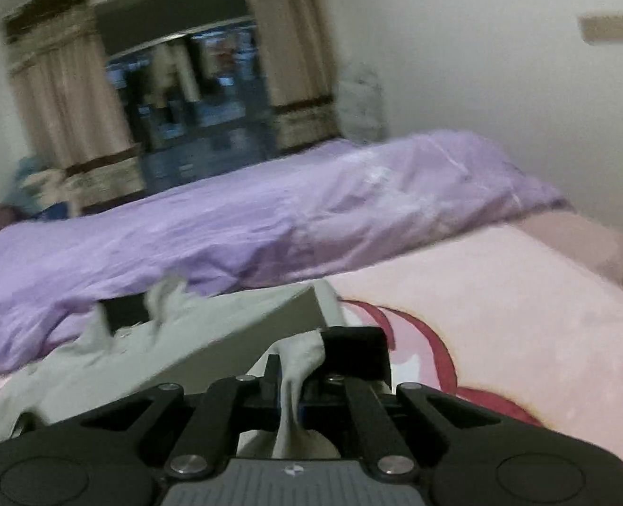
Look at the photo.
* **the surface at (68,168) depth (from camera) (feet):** 6.7
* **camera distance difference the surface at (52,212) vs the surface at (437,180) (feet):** 4.0
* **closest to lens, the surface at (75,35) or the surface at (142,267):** surface at (142,267)
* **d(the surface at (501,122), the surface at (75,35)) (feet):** 9.2
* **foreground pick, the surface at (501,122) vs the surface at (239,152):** surface at (501,122)
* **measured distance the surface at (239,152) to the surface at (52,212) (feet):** 6.1
